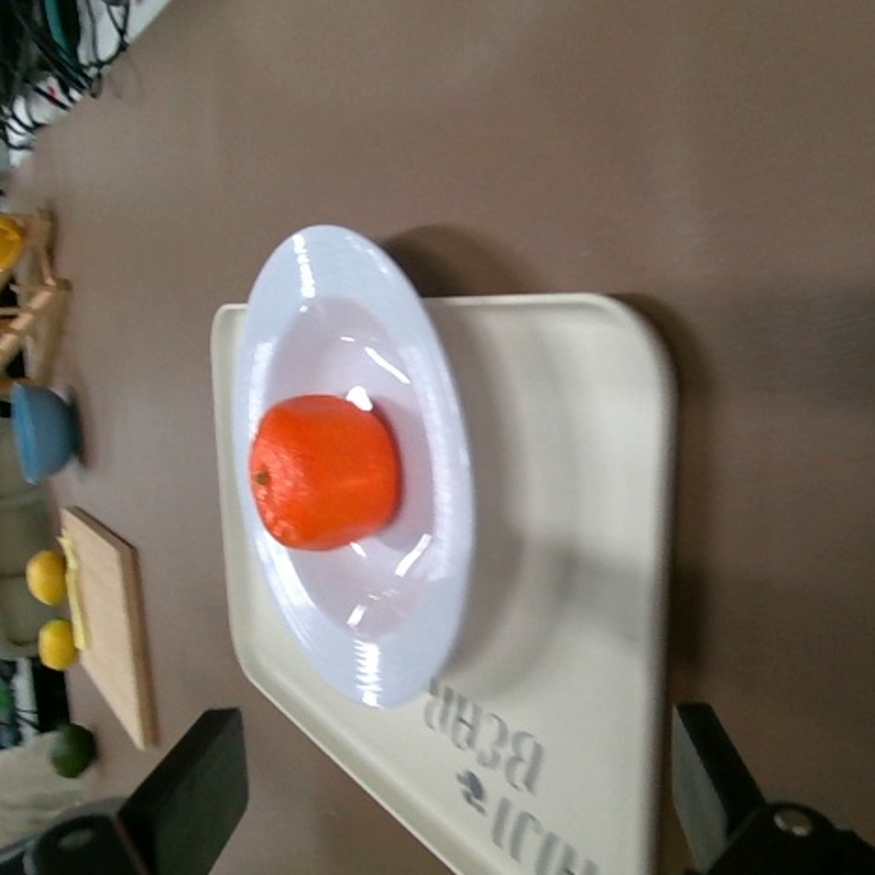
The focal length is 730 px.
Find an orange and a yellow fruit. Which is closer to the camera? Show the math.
Orange: at (323, 452), depth ≈ 32.5 cm
Yellow fruit: at (57, 639), depth ≈ 111.5 cm
Compare the depths: 32.5 < 111.5
Closer: orange
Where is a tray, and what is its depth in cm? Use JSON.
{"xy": [518, 767], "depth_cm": 31.1}
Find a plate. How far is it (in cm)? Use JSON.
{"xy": [340, 325], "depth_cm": 36.9}
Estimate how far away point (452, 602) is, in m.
0.302
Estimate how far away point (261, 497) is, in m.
0.340
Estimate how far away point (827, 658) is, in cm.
20.3
